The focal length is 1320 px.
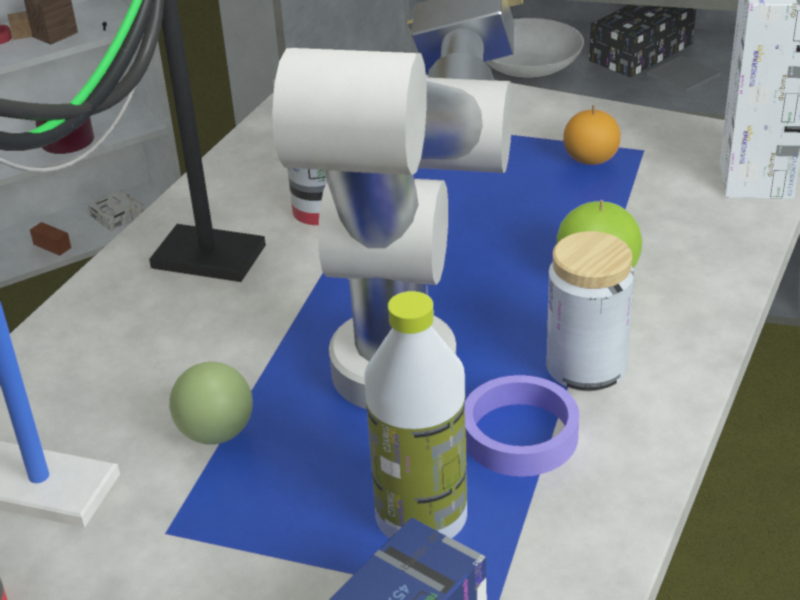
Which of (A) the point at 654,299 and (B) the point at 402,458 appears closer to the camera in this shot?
(B) the point at 402,458

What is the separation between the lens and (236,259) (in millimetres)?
1256

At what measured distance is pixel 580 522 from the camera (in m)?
0.988

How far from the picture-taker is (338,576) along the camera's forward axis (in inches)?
37.68

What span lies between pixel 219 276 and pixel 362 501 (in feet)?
1.080

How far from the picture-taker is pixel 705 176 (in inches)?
53.68

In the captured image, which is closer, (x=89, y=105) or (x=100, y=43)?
(x=89, y=105)

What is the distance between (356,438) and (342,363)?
0.213ft

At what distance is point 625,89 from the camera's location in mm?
2300

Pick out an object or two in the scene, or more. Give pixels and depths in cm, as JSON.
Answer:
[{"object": "bottle", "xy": [416, 423], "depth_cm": 90.1}, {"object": "jar", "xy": [589, 311], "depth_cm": 104.7}]

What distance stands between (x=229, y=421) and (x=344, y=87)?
0.313 metres

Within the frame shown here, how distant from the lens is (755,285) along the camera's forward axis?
3.975 ft

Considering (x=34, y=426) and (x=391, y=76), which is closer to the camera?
(x=391, y=76)

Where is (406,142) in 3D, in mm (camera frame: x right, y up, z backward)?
(4, 103, -859)

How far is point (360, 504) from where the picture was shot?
101.3 cm

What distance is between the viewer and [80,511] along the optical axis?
1000mm

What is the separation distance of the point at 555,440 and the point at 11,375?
413mm

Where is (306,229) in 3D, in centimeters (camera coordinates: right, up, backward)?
(-9.3, 7.0, -131.9)
